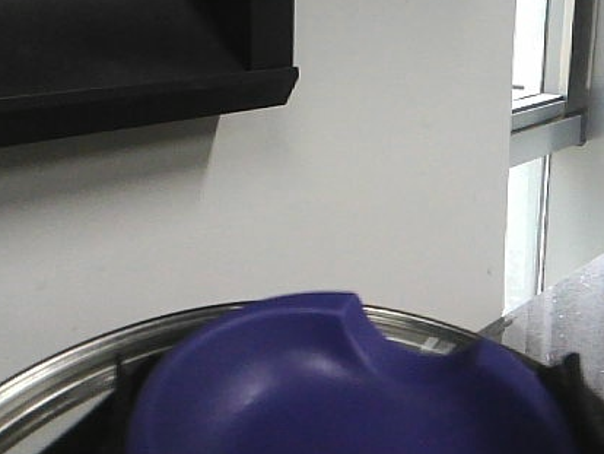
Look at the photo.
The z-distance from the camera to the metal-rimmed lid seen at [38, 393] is 7.2in.
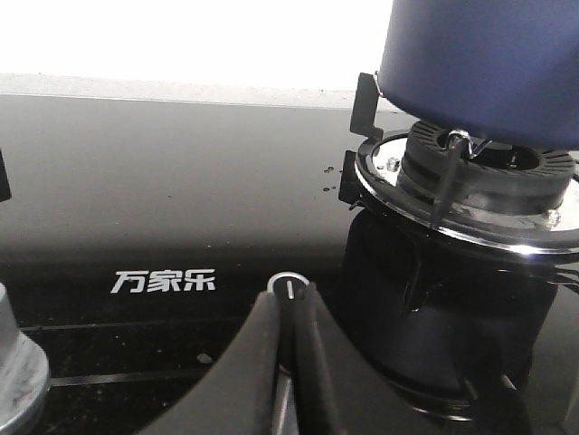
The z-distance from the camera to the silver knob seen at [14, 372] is 6.0in.
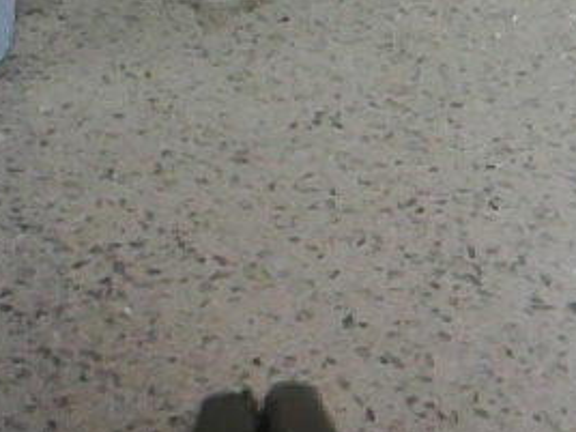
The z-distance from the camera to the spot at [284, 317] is 7.3in.
